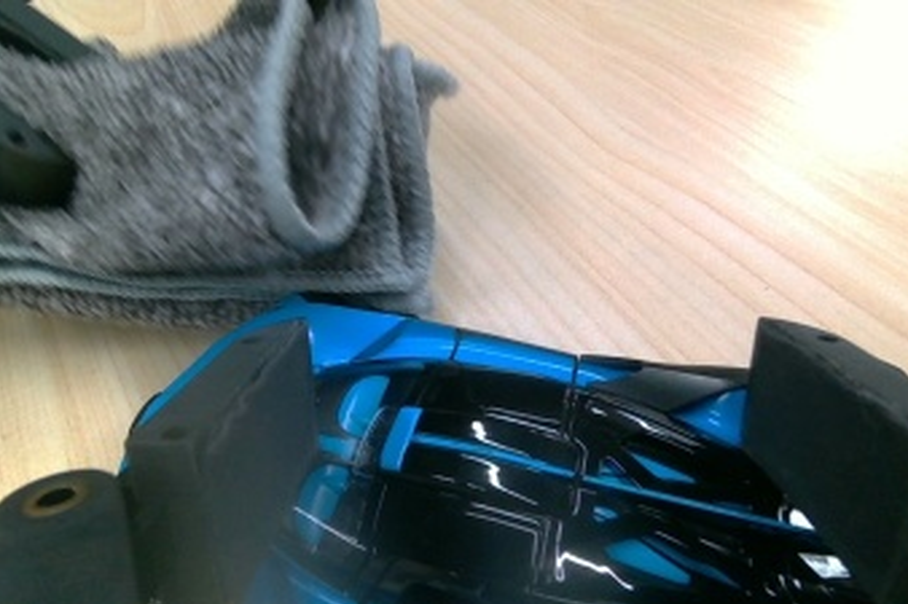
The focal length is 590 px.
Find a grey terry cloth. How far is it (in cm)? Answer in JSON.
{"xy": [240, 138], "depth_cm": 11.1}
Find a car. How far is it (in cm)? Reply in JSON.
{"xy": [530, 503], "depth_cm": 7.8}
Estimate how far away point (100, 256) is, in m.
0.122
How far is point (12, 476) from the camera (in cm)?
13.4
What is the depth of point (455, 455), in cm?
8.3
